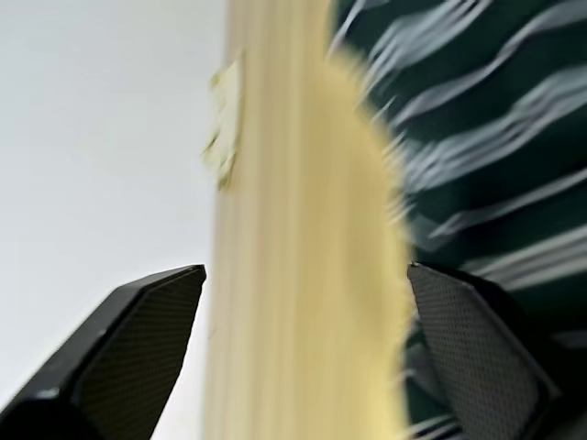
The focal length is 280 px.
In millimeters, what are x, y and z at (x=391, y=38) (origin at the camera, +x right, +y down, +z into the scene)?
(46, -97, 136)

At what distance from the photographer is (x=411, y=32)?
0.408ft

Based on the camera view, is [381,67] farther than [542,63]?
Yes

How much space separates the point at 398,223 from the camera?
0.465 feet

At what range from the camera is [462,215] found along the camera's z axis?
0.342ft

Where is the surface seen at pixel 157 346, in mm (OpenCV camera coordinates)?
(-34, 26, 67)

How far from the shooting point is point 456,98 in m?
0.108

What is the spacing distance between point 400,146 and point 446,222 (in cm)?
4.5

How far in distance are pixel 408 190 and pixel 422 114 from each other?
3.3cm

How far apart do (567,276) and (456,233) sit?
35 mm

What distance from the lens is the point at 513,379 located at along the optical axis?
0.171ft

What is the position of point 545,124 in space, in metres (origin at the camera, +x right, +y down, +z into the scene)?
(0.076, -0.035, 0.085)

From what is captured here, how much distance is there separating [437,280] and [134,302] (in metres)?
0.078

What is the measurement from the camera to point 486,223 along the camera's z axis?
0.097m

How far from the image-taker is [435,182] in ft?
0.376

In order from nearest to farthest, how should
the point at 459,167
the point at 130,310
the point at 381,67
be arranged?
1. the point at 130,310
2. the point at 459,167
3. the point at 381,67

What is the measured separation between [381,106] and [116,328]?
147 millimetres

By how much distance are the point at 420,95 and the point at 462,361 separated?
0.353ft

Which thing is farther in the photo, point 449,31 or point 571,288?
point 449,31

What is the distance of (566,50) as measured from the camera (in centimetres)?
7.9

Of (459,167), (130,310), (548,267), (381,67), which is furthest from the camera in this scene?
(381,67)

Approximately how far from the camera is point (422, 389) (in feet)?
0.380

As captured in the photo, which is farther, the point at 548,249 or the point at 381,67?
the point at 381,67
